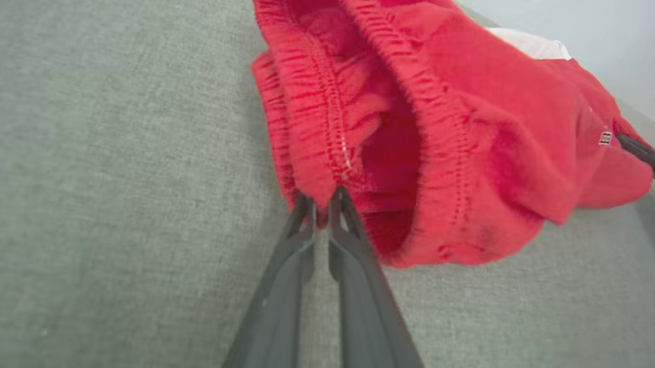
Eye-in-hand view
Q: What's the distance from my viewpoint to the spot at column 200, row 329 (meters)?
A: Its depth is about 0.085 meters.
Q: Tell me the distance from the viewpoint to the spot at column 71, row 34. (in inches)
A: 3.9 inches from the camera.
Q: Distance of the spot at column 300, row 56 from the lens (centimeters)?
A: Depth: 9.3 centimeters.
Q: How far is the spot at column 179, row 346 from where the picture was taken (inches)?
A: 3.2 inches from the camera.
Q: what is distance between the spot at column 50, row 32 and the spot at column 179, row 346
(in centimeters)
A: That's roughly 11.8 centimeters.
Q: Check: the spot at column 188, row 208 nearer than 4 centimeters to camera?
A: nope
